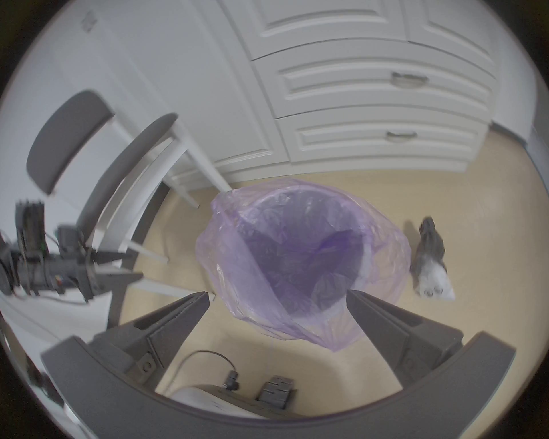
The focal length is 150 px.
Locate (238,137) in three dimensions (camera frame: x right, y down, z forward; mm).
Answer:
(-130, -300, 485)

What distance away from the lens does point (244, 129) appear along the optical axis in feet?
1.496

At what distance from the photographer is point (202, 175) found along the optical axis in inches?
27.81

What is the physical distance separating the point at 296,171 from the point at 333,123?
0.832 feet

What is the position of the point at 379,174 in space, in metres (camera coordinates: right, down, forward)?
(0.407, -0.175, 0.486)

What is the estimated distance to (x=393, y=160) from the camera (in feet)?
1.445

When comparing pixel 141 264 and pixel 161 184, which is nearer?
pixel 141 264

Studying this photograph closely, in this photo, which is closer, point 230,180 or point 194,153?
point 194,153

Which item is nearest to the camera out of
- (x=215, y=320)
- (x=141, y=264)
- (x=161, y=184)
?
(x=215, y=320)

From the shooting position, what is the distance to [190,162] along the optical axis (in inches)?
24.79

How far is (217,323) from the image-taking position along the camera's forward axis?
0.412 m

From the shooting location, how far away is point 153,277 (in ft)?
2.007

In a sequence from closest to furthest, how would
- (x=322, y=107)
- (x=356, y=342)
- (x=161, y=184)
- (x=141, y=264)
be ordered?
(x=356, y=342) < (x=322, y=107) < (x=141, y=264) < (x=161, y=184)

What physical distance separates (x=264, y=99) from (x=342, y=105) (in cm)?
22.2

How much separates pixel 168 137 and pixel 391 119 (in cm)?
60.4

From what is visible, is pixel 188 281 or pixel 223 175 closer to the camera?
pixel 188 281

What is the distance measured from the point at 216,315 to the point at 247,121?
654mm

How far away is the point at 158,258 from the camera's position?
58.7 cm

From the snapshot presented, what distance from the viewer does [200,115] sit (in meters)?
0.411

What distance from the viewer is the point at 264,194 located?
282mm

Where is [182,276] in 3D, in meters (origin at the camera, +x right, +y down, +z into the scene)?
(-0.399, 0.244, 0.555)

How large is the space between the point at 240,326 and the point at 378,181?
0.688 m

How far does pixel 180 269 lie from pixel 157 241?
0.329m
